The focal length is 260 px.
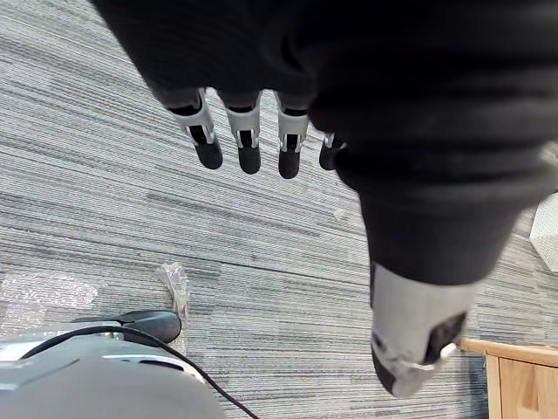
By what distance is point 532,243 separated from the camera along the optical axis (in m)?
1.084

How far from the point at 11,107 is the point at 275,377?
2.500 feet

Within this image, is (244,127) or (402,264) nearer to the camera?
(402,264)

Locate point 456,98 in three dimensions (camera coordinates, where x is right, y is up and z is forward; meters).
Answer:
(0.023, 0.016, 0.035)

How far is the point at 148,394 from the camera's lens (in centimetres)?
16.2

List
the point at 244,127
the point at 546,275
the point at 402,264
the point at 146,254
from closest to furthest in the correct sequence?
the point at 402,264 < the point at 244,127 < the point at 146,254 < the point at 546,275

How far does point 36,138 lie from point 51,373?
0.557 meters

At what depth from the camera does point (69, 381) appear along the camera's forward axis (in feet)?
0.483

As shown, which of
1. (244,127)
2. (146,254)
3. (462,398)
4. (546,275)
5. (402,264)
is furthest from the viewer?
(546,275)

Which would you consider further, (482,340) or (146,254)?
(482,340)

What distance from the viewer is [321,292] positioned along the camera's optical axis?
68.7 centimetres

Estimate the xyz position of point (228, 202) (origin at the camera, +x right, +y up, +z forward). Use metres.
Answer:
(-0.138, 0.039, 0.637)

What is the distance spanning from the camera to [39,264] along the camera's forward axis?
0.477 metres

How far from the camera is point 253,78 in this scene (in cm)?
6.7

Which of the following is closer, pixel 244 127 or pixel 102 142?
pixel 244 127

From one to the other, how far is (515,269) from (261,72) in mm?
1299

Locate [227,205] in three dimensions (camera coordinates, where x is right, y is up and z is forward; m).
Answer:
(-0.142, 0.030, 0.635)

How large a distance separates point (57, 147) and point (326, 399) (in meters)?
0.796

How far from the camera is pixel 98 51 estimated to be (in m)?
0.583

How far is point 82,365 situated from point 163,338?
0.320m

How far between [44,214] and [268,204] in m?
0.448

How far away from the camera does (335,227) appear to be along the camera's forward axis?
746 millimetres

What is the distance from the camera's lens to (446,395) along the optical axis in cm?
77.1
